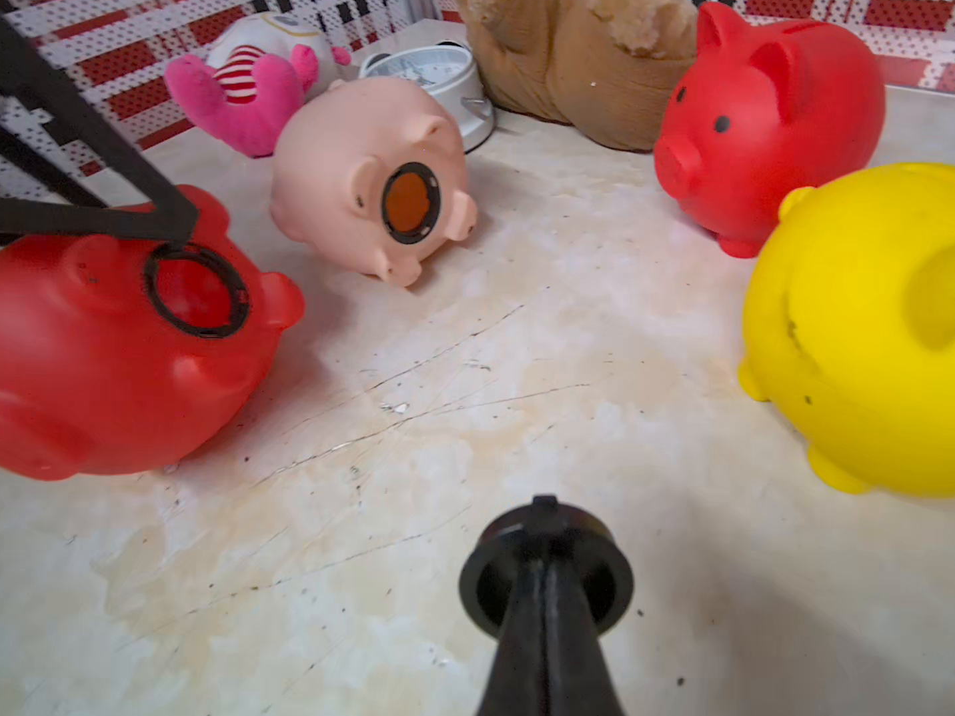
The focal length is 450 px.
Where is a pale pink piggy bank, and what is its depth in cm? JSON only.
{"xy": [371, 198], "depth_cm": 23.9}
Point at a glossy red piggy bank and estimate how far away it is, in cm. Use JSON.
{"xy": [775, 109], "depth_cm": 21.4}
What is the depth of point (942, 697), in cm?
14.3
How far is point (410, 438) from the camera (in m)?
0.22
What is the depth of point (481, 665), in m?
0.16
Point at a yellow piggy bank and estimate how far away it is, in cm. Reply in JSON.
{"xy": [953, 323], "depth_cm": 11.9}
